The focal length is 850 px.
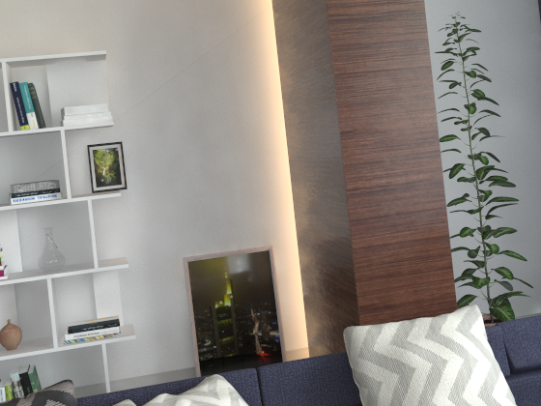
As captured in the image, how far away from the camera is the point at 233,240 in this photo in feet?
15.7

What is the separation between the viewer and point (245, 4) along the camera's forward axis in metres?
4.71

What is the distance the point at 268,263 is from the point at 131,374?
932 mm

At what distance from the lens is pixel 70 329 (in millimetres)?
4373

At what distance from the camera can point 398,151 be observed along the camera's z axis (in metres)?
3.72

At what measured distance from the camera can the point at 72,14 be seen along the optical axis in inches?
178

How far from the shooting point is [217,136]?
15.5 feet

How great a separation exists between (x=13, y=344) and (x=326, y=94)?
2.00 metres

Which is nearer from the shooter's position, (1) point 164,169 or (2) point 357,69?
(2) point 357,69

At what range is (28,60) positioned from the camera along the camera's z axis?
4.21 m

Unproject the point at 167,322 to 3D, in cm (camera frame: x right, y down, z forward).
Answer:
(-55, 64, 473)

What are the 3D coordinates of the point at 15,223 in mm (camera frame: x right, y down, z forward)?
(-1312, 102, 4503)

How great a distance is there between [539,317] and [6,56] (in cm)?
301

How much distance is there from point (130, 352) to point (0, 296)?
0.74 m

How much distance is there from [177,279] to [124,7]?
150 centimetres

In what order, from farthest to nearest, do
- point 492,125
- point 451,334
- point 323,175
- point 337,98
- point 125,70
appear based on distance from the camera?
1. point 492,125
2. point 125,70
3. point 323,175
4. point 337,98
5. point 451,334

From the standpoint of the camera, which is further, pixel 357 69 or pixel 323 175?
pixel 323 175

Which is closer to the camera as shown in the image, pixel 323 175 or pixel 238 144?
pixel 323 175

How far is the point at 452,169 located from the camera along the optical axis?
14.1ft

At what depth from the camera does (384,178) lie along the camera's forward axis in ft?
12.2

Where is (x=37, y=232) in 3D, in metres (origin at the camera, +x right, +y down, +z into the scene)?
(-1.22, 0.15, 4.56)

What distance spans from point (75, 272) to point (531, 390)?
2.37 meters

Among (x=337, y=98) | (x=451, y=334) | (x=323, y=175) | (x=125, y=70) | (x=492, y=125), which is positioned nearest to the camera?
(x=451, y=334)
